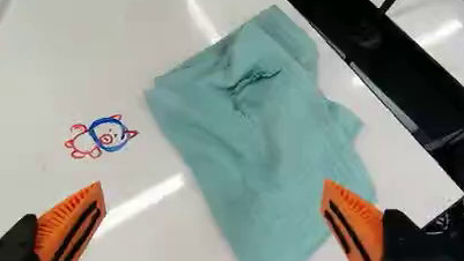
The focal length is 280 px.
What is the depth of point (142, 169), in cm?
30.2
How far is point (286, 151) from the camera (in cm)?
27.5
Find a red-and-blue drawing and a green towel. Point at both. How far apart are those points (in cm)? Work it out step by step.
Red-and-blue drawing: pixel (108, 133), depth: about 31.8 cm
Green towel: pixel (244, 112), depth: about 30.1 cm
Gap in the image plane: about 15.7 cm
Depth gap = 31.8 - 30.1 = 1.7 cm
Straight-line distance = sqrt(gap in the image plane^2 + depth gap^2) = sqrt(15.7^2 + 1.7^2) = 15.8 cm
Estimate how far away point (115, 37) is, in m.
0.366
